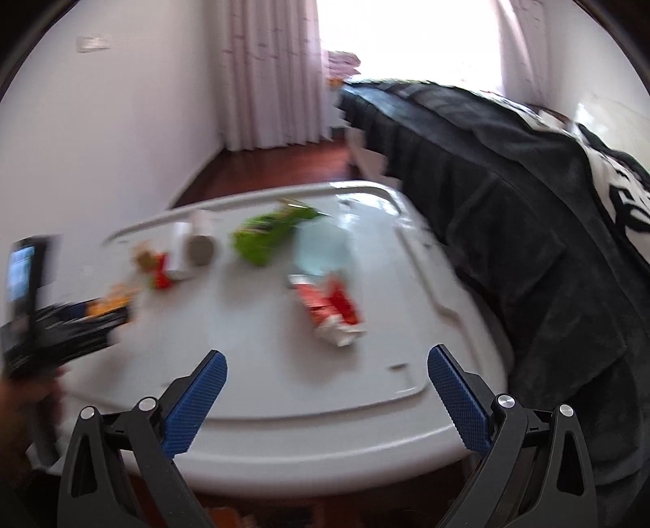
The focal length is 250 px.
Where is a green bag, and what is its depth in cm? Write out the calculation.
Pixel: (268, 236)
Endpoints: (240, 257), (299, 206)
Size in the image = √((299 − 240)² + (257 − 206)²) = 78 px
Physical size ≈ 9.9 cm
Depth = focal length × physical size ÷ size in the image = 250 × 9.9 ÷ 78 = 31.7 cm
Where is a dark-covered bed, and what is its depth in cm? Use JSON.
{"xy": [508, 195], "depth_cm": 20.4}
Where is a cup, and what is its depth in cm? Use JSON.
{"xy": [321, 252], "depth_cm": 27.3}
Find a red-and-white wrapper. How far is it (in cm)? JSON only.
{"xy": [329, 309], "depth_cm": 22.4}
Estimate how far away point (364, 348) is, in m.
0.228
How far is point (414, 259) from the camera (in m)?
0.302
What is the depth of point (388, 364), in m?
0.214
